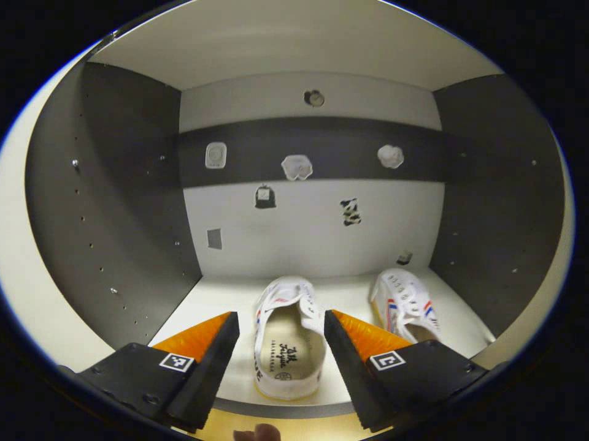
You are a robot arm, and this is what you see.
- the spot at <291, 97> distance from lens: 0.25 m
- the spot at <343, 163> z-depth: 0.29 m
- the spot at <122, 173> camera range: 0.16 m
